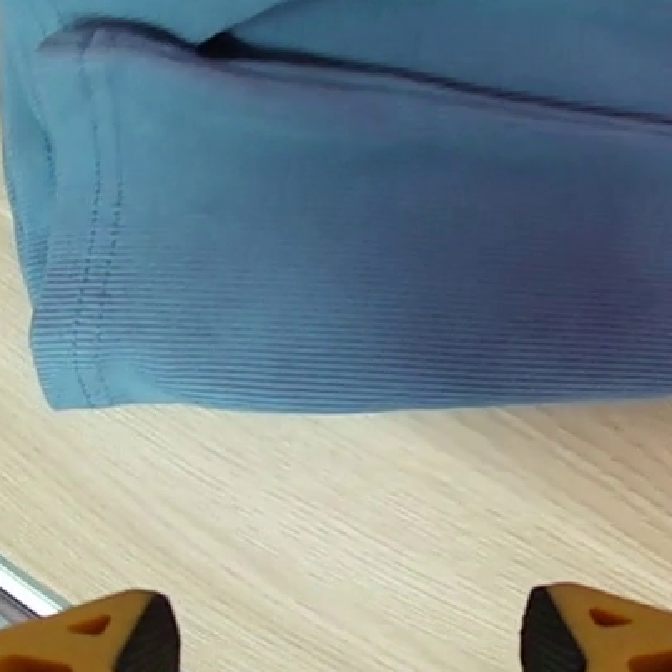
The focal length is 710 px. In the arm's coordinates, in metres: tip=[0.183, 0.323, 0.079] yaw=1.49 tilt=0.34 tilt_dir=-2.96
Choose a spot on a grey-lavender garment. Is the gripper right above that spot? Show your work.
Grey-lavender garment: pixel (431, 79)
Going straight down, the gripper lands at: (379, 434)
Offset right in the image ≈ 0.011 m
Offset up in the image ≈ 0.082 m
Image right, in the arm's axes = (cos(yaw), sin(yaw)) = (cos(1.49), sin(1.49)) = (0.081, 0.997)
Image up, in the arm's axes = (-sin(yaw), cos(yaw)) = (-0.997, 0.081)
Move = offset right × image right + offset up × image up = 0.011 × (0.081, 0.997) + 0.082 × (-0.997, 0.081) = (-0.081, 0.018) m
New position = tip + move = (0.183, 0.323) + (-0.081, 0.018) = (0.102, 0.341) m
Length of the move = √((-0.081)² + 0.018²) = 0.083 m
Lined up (within 0.02 m)? 0.083 ≥ 0.02, so no
